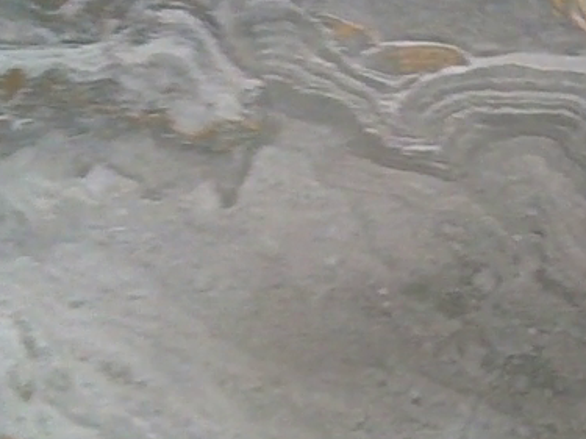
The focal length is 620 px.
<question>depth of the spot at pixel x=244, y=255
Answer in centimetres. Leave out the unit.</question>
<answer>12</answer>
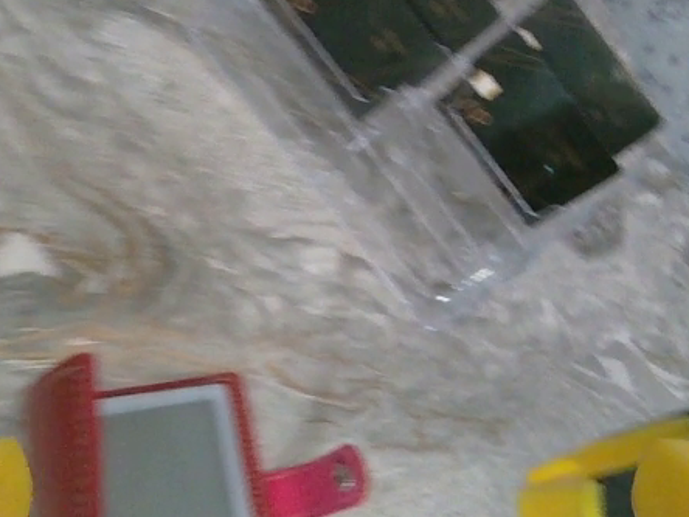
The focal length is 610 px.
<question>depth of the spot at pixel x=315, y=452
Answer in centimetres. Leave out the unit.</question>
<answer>26</answer>
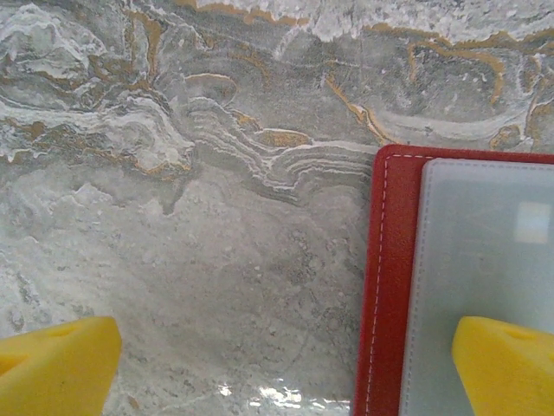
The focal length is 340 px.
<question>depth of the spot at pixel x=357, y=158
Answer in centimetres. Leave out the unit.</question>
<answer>10</answer>
